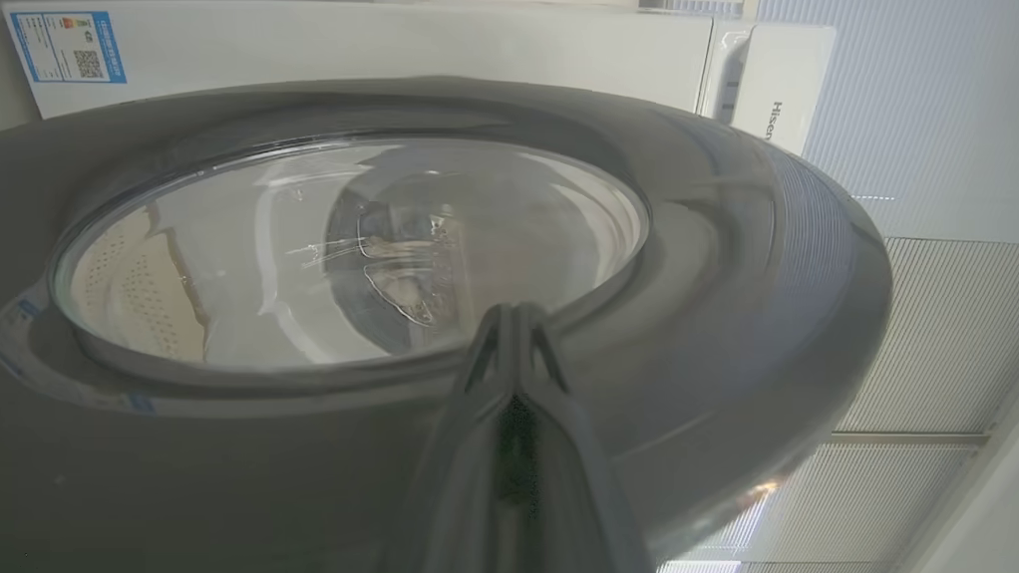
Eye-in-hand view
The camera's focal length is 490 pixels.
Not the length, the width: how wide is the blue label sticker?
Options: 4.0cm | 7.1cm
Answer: 7.1cm
